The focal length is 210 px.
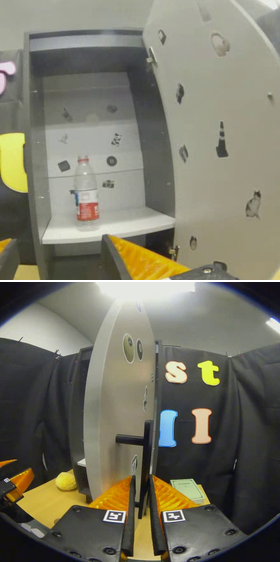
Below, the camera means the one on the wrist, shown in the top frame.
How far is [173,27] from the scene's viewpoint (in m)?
0.415

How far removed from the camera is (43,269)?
0.373 m

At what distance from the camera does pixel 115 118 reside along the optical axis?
0.821 metres

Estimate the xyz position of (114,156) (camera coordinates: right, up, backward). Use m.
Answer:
(-0.099, -0.071, -0.787)

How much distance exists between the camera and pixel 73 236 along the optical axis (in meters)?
0.460

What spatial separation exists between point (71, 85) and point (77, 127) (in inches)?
8.35

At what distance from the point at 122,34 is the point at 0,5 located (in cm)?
226.9

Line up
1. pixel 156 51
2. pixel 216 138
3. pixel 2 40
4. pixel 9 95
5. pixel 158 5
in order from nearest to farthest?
1. pixel 216 138
2. pixel 158 5
3. pixel 156 51
4. pixel 9 95
5. pixel 2 40

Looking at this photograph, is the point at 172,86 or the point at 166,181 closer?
the point at 172,86

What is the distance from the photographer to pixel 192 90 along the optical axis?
0.419m

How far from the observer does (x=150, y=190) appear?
29.04 inches

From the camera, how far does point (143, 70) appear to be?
2.231 ft

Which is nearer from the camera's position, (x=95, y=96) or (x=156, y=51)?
(x=156, y=51)

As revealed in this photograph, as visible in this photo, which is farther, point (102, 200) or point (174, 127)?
point (102, 200)

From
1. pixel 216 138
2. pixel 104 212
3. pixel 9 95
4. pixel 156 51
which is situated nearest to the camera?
pixel 216 138

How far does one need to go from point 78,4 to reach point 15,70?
1763mm

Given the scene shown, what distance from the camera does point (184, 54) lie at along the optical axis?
41.0 centimetres

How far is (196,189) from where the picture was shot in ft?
1.419

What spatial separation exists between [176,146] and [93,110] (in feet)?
1.392

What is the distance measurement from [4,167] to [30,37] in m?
0.650

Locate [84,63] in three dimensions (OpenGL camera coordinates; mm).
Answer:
(-189, 327, -692)

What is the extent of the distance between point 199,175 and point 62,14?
8.748ft

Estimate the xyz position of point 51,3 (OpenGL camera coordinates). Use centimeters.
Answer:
(-85.8, 191.0, -179.2)
